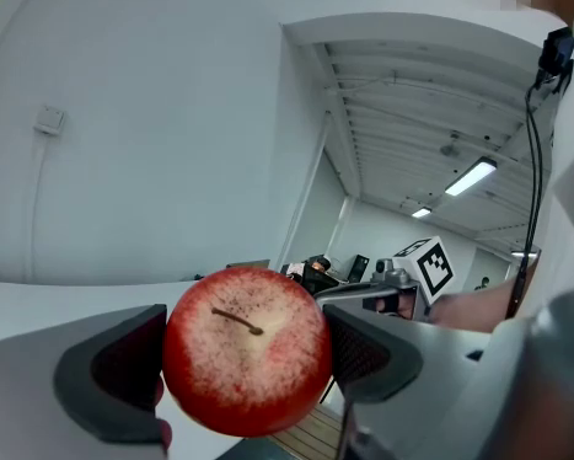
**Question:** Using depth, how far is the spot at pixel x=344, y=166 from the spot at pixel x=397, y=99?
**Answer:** around 205.3 cm

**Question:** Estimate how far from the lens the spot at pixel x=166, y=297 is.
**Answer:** around 57.2 cm

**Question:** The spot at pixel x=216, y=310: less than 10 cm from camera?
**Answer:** yes

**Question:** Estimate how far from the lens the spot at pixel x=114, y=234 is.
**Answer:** around 47.3 cm

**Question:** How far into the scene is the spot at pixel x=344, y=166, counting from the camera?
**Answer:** around 356.9 cm

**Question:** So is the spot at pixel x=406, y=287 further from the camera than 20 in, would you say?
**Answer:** no

